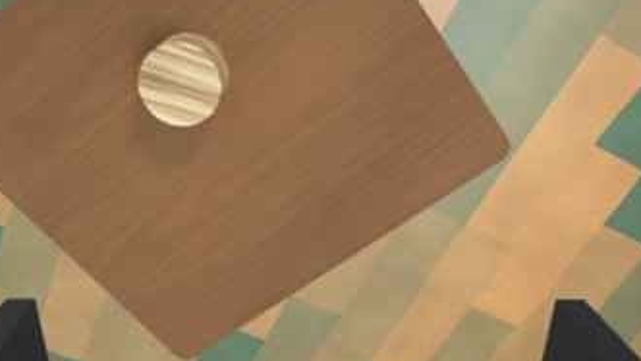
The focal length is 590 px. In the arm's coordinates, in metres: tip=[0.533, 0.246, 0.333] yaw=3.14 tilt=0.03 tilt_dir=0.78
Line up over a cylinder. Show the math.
Cylinder: at (184, 80)
Going straight down, the gripper lands at: (302, 49)
Offset right in the image ≈ -0.072 m
Offset up in the image ≈ -0.012 m
Image right, in the arm's axes = (cos(yaw), sin(yaw)) = (cos(3.14), sin(3.14)) = (-1.000, 0.002)
Image up, in the arm's axes = (-sin(yaw), cos(yaw)) = (-0.002, -1.000)
Move = offset right × image right + offset up × image up = -0.072 × (-1.000, 0.002) + (-0.012) × (-0.002, -1.000) = (0.072, 0.012) m
Target = tip + move = (0.533, 0.246) + (0.072, 0.012) = (0.605, 0.258) m
Distance to move = √(0.072² + 0.012²) = 0.073 m
Lined up before the move (within 0.02 m)? 0.073 ≥ 0.02, so no
